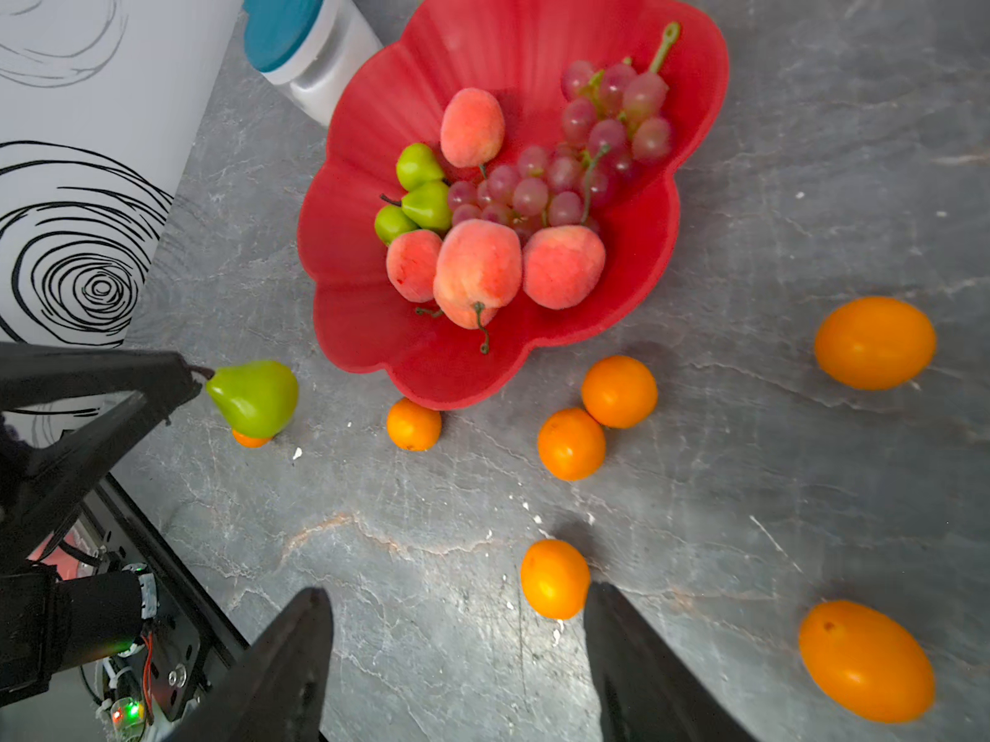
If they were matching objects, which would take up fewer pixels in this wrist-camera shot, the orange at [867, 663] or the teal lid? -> the teal lid
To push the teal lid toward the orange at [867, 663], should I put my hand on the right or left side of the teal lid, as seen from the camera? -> left
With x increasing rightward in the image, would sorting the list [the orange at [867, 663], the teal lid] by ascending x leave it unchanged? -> no
